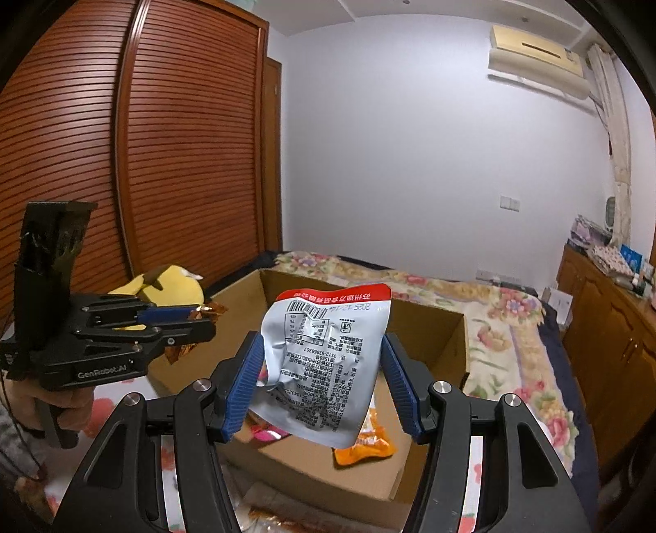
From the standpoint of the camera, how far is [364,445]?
8.66 inches

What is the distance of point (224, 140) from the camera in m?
0.898

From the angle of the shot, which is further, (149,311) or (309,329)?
(149,311)

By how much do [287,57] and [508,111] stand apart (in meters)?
1.915

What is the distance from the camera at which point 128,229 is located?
2.021ft

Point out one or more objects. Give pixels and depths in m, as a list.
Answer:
- silver snack pouch [323, 364]: 0.108 m

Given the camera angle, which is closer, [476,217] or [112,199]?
[112,199]

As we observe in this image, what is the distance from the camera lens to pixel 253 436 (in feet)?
0.773

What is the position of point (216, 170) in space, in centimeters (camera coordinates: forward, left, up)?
(91.0, 42.7, 41.2)

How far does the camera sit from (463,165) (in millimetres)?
1498

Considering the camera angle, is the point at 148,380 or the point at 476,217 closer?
the point at 148,380

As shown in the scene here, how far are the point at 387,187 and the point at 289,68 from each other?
142.6 cm

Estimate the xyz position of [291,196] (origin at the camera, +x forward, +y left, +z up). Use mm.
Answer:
(2217, 273, 682)

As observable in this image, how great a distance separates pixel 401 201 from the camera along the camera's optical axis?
1817mm

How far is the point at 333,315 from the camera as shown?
11.6 centimetres

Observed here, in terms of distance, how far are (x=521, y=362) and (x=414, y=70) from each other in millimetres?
1954

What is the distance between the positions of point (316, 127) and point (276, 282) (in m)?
1.923

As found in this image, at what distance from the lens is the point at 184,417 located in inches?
2.25
